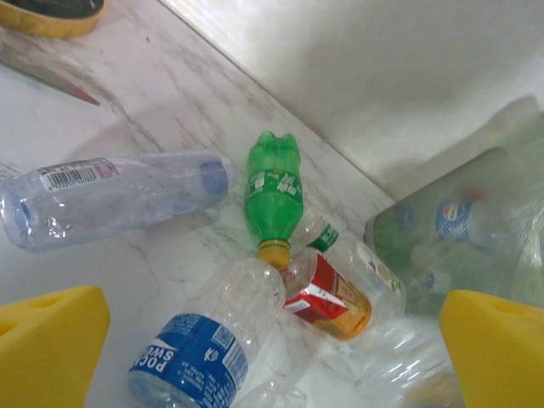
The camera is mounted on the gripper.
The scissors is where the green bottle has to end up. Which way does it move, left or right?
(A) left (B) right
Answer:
A
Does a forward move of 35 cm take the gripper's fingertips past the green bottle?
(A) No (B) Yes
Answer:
B
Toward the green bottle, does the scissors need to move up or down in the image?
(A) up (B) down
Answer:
B
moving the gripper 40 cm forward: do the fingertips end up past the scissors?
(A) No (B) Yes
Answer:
B
